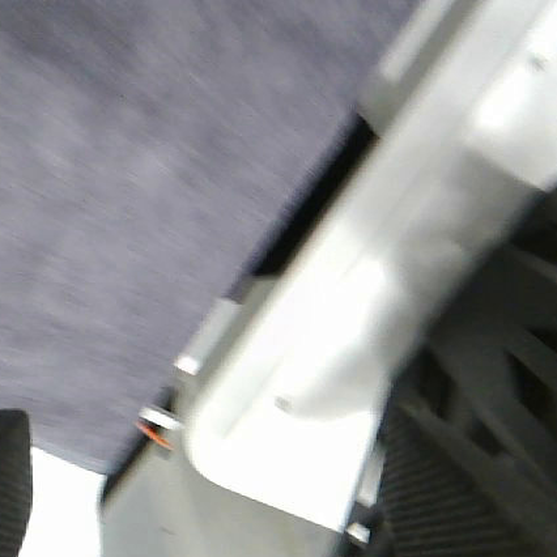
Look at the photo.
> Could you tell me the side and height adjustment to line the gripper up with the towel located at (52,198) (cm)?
left 4.4, then up 2.9
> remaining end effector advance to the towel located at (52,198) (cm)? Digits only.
8.5
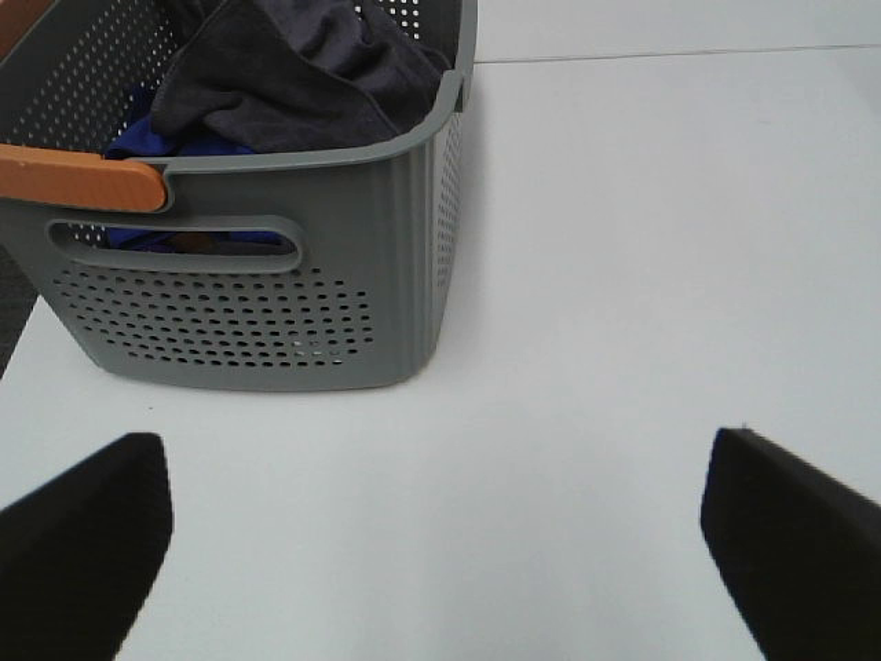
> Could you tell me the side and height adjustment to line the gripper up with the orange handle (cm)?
left 14.6, then up 1.7
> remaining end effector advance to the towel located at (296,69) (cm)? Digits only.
39.4
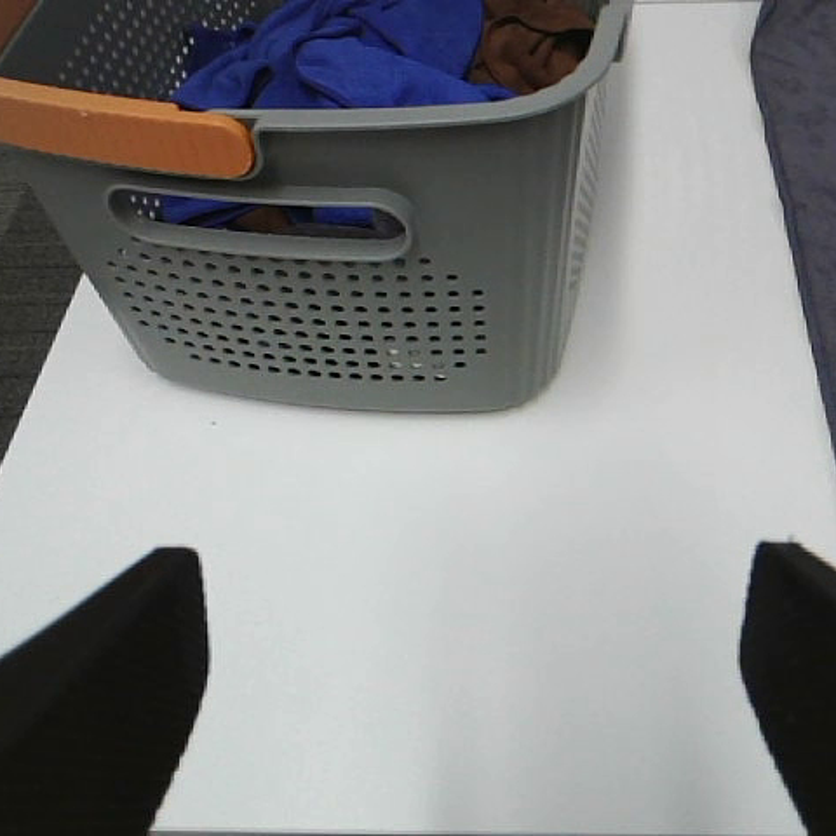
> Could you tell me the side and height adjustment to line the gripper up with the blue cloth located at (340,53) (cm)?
left 7.1, then up 7.2
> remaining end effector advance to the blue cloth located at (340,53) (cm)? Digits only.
43.3
